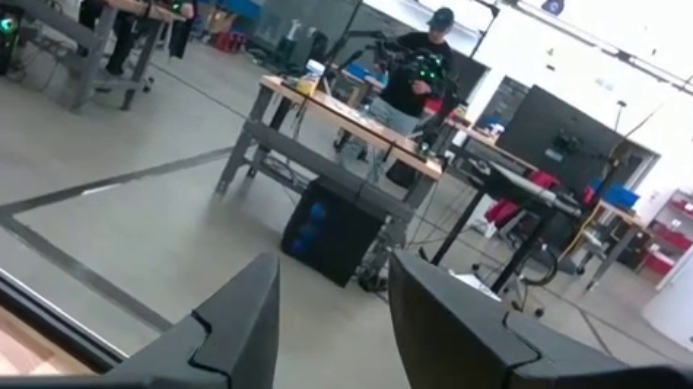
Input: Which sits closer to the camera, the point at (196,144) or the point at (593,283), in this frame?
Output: point at (196,144)
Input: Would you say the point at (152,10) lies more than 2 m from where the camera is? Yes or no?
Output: yes
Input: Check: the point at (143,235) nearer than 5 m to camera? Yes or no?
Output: yes
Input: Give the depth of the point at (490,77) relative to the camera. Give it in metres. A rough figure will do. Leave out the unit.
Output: 4.4
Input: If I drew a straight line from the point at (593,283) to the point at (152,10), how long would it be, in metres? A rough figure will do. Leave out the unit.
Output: 5.0
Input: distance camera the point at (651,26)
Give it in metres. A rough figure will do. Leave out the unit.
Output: 4.1
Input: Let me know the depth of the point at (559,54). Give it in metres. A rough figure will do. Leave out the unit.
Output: 4.3
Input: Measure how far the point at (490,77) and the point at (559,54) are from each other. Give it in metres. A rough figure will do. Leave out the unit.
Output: 0.6
